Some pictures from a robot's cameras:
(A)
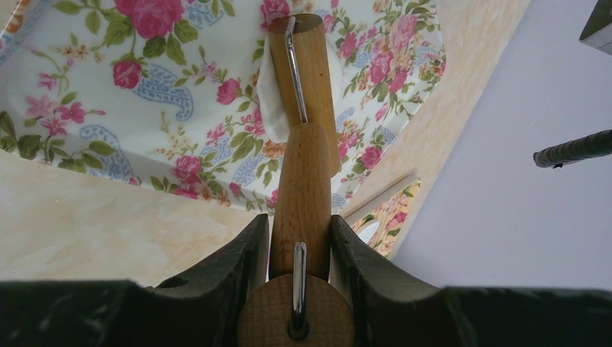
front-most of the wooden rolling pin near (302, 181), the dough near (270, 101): wooden rolling pin
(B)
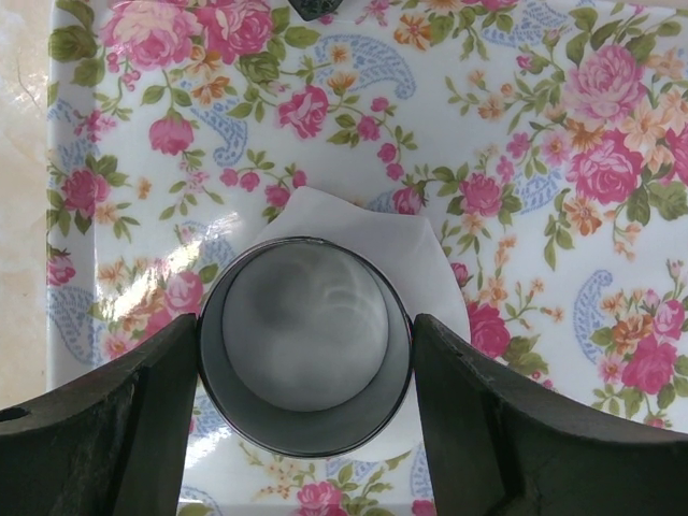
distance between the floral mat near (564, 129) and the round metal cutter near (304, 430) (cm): 15.5
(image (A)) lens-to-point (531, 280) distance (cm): 53.8
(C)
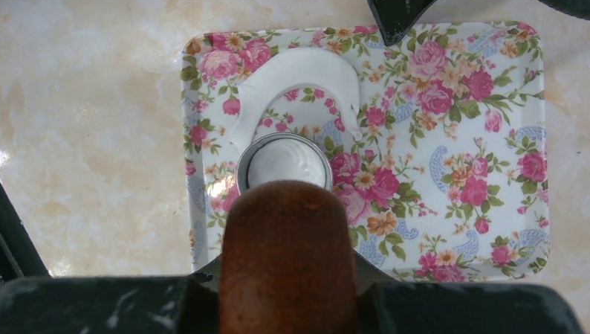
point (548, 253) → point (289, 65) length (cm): 26.9
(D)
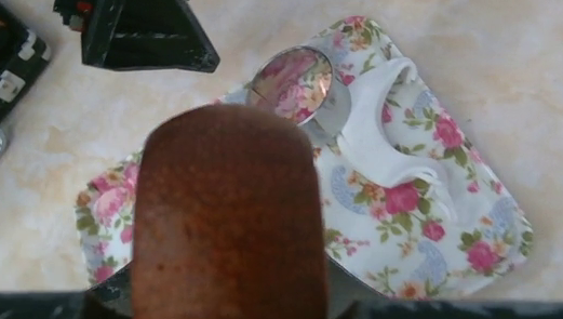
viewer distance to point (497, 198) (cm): 29.3
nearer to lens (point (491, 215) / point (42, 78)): point (491, 215)
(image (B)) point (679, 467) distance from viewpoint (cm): 4.4
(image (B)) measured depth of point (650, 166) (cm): 19.9
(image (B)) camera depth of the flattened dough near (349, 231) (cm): 17.8
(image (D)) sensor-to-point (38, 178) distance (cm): 44.5
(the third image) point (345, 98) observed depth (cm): 26.8
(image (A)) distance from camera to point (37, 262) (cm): 16.4
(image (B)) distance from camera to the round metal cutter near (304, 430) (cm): 15.6
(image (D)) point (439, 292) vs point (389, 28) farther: point (389, 28)
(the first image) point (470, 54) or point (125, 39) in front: point (125, 39)
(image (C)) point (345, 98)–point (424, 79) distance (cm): 7.0
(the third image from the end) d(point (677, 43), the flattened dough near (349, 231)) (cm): 15.6
